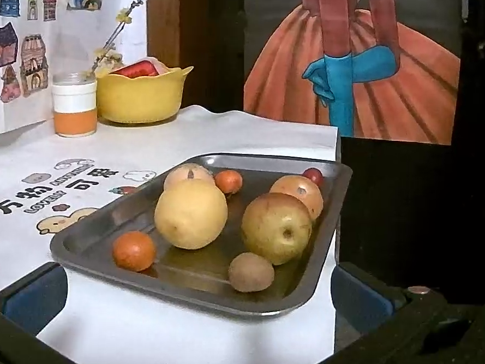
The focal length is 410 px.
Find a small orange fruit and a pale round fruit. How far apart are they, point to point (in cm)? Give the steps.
Small orange fruit: pixel (135, 253), depth ≈ 28.6 cm
Pale round fruit: pixel (192, 209), depth ≈ 30.8 cm
Offset in the image plane ≈ 5.1 cm
Depth offset = 30.8 - 28.6 = 2.2 cm
Distance = √(offset in the image plane² + depth offset²) = √(5.1² + 2.2²) = 5.6 cm
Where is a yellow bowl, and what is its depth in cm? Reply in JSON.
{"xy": [126, 100], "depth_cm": 74.1}
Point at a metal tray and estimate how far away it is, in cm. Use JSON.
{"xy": [201, 290], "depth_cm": 24.9}
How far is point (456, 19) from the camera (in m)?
0.89
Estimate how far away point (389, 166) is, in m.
1.06
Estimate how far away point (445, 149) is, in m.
1.00
